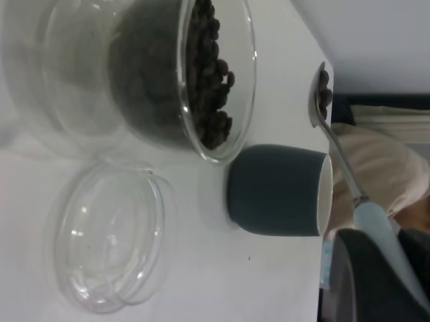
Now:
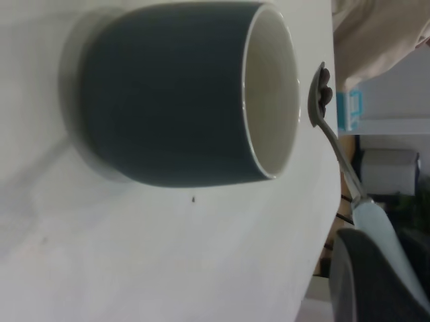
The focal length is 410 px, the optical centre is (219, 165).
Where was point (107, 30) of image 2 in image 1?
[247, 153]
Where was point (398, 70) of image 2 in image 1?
hidden
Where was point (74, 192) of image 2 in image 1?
[214, 227]
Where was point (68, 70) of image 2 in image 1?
[226, 167]
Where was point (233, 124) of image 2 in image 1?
[312, 203]
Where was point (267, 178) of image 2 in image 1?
[319, 235]
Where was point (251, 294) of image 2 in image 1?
out of view
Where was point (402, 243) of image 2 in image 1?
on the gripper
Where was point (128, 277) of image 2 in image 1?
[218, 291]
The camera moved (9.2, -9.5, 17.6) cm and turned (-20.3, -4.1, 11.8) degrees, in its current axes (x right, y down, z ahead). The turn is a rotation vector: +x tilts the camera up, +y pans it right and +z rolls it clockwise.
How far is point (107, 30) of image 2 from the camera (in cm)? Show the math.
In image 1: (247, 153)
Lens distortion: small
Without the rotation = (247, 153) rotated by (20.3, 4.1, -11.8) degrees = (261, -10)
Shift in x = 261 − 107 = 154 px
Pixels from centre = 261 − 219 = 42 px
Depth = (focal length × move right − pixels from centre × move ahead) ÷ shift = (410 × 9.2 − 42 × 17.6) ÷ 154 = (3772 − 739.2) ÷ 154 = 3032.8 ÷ 154 = 19.7 cm
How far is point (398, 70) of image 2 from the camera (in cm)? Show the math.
In image 1: hidden, so can't triangulate
Estimated depth ≈ 149.6 cm
